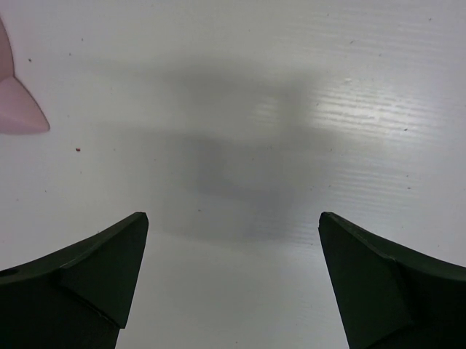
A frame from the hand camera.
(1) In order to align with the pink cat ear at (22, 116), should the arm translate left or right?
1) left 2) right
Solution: 1
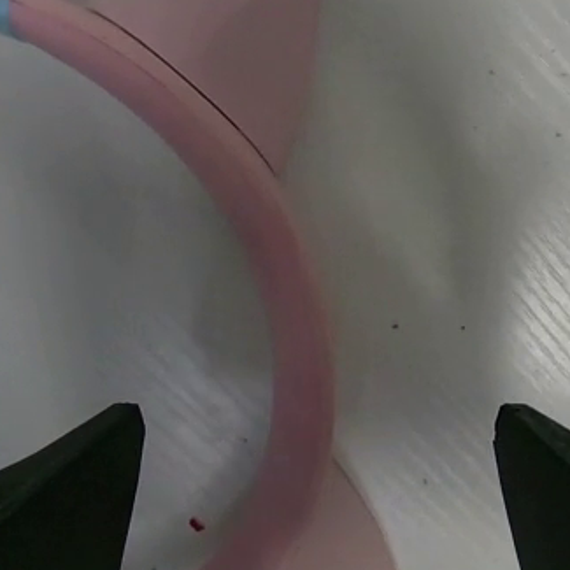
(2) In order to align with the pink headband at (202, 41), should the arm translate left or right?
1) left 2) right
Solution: 1
